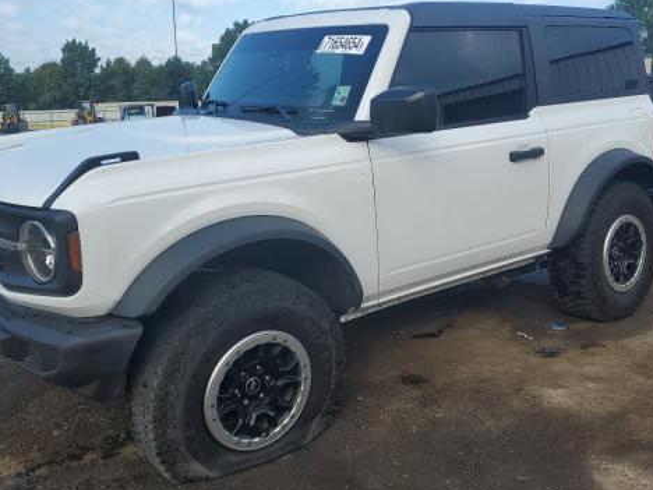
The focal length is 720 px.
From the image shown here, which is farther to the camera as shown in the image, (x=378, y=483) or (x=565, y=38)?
(x=565, y=38)

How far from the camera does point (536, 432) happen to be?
347cm

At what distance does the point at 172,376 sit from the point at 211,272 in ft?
1.66

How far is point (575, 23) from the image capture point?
15.3 ft

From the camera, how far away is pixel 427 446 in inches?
133

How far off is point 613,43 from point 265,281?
10.6ft

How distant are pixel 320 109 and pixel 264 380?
139 centimetres

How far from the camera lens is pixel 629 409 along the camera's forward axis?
3691 mm

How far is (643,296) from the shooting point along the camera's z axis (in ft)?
16.8

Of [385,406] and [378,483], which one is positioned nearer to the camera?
[378,483]

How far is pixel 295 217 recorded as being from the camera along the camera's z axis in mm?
3189

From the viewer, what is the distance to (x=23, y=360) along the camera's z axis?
2850mm

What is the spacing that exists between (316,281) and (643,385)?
6.34 ft

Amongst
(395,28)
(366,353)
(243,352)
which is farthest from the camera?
(366,353)

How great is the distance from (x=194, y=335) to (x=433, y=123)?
138 cm

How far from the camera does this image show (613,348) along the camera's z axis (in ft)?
14.8

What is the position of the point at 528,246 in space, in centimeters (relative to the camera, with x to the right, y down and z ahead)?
(121, 1, 434)

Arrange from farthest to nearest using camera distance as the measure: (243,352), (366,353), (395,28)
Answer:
(366,353), (395,28), (243,352)

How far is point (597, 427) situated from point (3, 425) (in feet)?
9.73

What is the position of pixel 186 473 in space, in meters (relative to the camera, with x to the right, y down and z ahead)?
(-0.59, 0.95, 3.04)

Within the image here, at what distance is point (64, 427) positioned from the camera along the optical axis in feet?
12.0

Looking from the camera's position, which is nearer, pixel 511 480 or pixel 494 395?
pixel 511 480

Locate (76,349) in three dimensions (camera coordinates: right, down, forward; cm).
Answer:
(-91, 38, 265)
